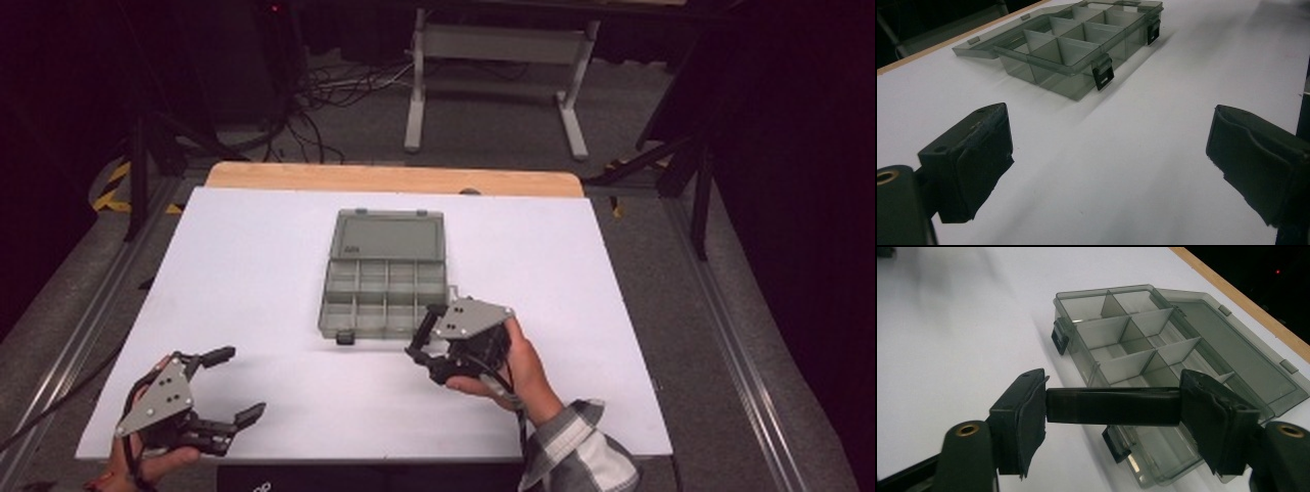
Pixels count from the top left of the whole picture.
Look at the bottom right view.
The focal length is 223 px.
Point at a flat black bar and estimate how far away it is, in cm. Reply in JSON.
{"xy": [1113, 406], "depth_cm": 8.7}
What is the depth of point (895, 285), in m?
0.248
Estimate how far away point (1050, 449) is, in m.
0.176
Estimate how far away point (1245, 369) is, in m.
0.283
